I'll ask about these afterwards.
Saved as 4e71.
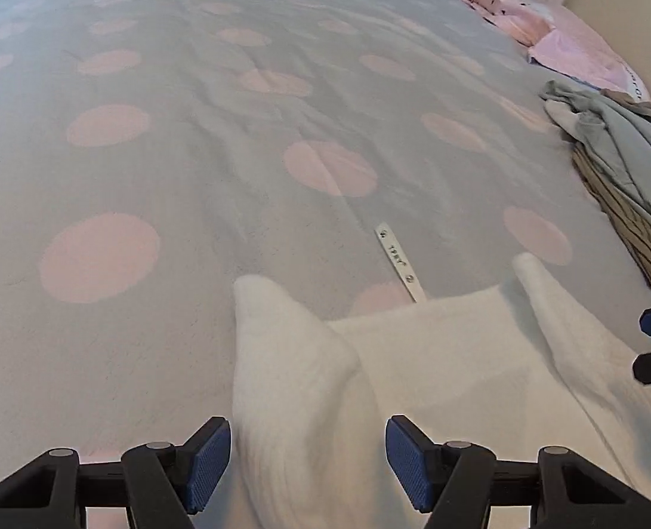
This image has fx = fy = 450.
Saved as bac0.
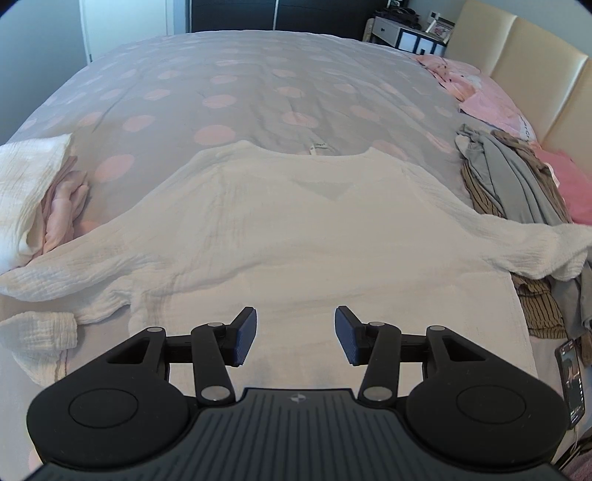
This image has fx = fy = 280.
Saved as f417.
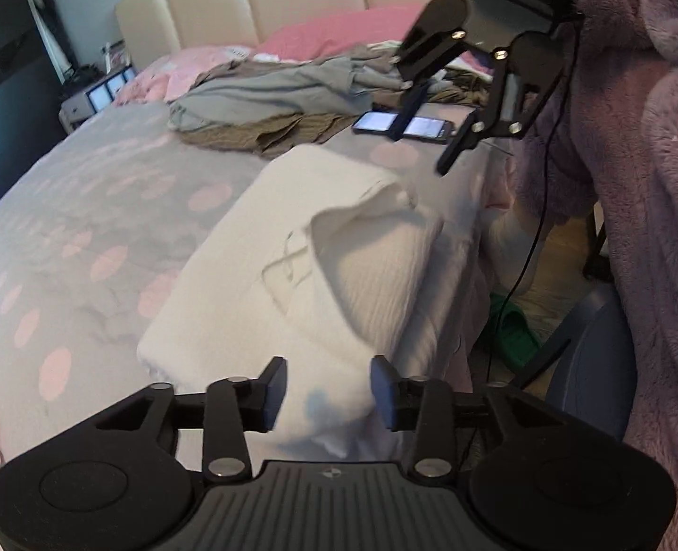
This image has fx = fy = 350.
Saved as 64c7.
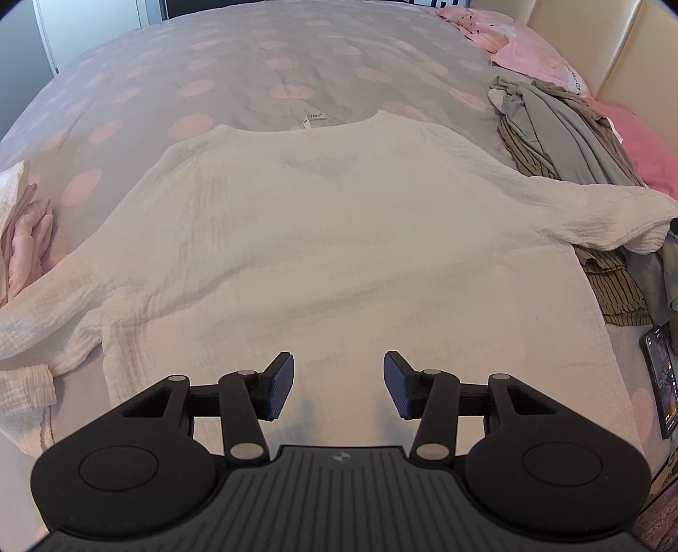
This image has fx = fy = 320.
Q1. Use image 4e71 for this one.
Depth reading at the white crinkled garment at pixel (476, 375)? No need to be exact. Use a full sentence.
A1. The white crinkled garment at pixel (476, 375) is at a depth of 0.24 m.

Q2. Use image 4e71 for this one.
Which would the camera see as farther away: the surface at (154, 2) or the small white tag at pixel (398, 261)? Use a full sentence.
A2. Seen from the camera, of the surface at (154, 2) and the small white tag at pixel (398, 261) the further one is the surface at (154, 2).

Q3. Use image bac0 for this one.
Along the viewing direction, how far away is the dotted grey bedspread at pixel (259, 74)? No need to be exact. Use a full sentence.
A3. Relative to the camera, the dotted grey bedspread at pixel (259, 74) sits at a depth of 0.65 m.

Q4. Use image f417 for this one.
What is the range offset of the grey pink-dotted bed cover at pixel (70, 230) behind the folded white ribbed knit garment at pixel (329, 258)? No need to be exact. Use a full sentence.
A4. The grey pink-dotted bed cover at pixel (70, 230) sits deeper in the scene than the folded white ribbed knit garment at pixel (329, 258), by 0.27 m.

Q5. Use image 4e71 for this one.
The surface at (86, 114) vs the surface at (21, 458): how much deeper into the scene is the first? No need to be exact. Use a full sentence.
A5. The extra depth of the surface at (86, 114) over the surface at (21, 458) is 0.18 m.

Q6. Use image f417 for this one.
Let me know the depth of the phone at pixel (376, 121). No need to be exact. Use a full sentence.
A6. The range from the camera to the phone at pixel (376, 121) is 0.54 m.

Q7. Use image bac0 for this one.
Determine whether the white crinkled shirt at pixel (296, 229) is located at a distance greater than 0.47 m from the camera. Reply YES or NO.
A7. NO.

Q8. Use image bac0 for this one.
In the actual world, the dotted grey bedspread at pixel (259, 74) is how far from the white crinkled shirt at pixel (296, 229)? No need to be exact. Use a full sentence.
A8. The real-world distance between the dotted grey bedspread at pixel (259, 74) and the white crinkled shirt at pixel (296, 229) is approximately 0.56 m.

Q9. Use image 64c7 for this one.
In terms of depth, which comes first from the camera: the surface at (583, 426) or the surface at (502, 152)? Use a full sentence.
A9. In the comparison between the surface at (583, 426) and the surface at (502, 152), the closer to the camera is the surface at (583, 426).

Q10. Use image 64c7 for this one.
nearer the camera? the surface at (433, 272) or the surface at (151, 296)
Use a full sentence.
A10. Measured from the camera, the closer of the surface at (433, 272) and the surface at (151, 296) is the surface at (151, 296).

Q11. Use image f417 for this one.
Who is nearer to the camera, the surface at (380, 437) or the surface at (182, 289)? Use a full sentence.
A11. From the camera's viewpoint, the closer of the surface at (380, 437) and the surface at (182, 289) is the surface at (380, 437).

